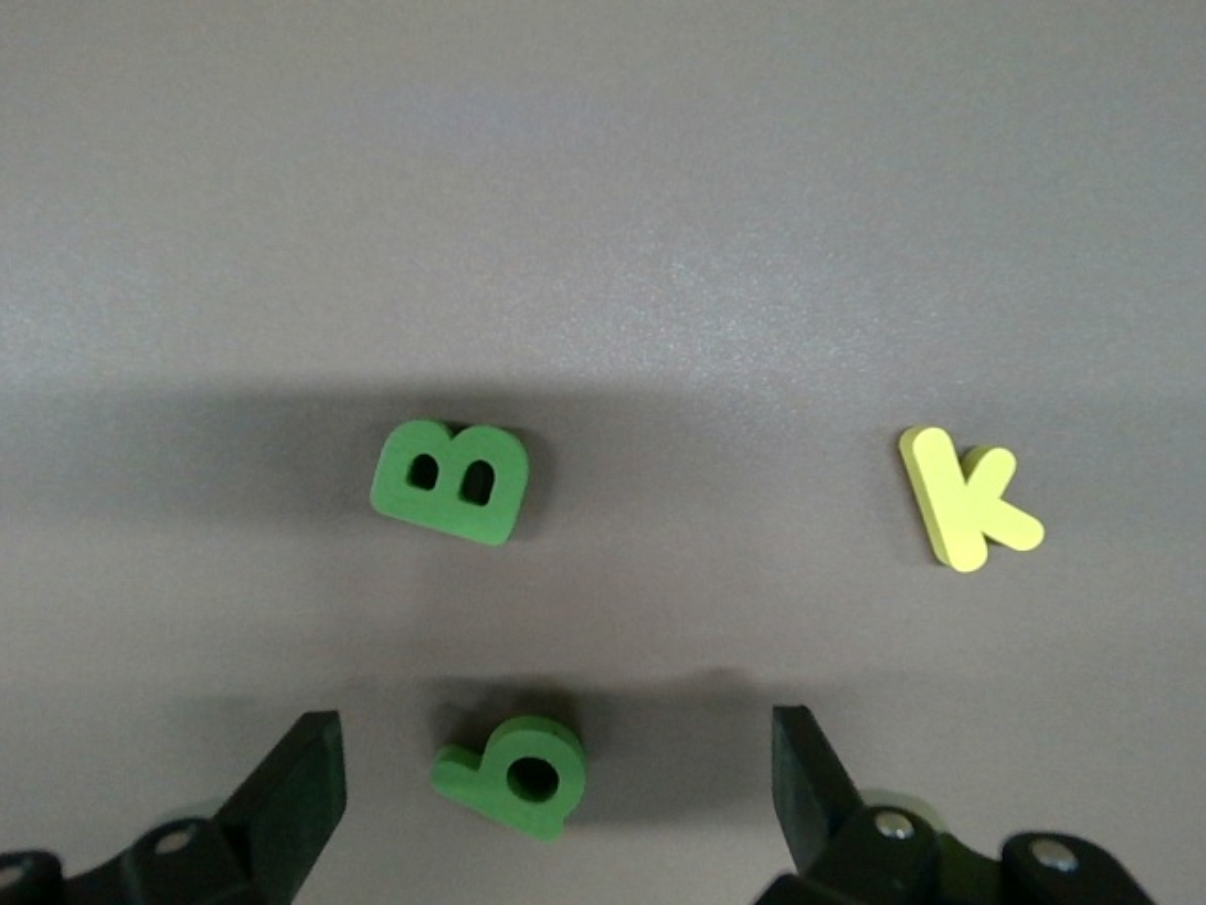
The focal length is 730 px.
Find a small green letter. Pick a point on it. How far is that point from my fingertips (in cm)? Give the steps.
Where the fingertips would meet: pixel (558, 721), depth ≈ 16.4 cm
Small green letter: pixel (458, 485), depth ≈ 15.5 cm
Ahead = object depth - fingertip depth = 15.5 - 16.4 = -0.9 cm
Right of the fingertips ≈ -2.1 cm
Down from the fingertips ≈ -5.3 cm
Distance = sqrt(ahead^2 + right^2 + down^2) = sqrt((-0.9)^2 + (-2.1)^2 + (-5.3)^2) = 5.8 cm
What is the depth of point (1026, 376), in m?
0.163
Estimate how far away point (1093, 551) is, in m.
0.167
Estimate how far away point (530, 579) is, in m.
0.164
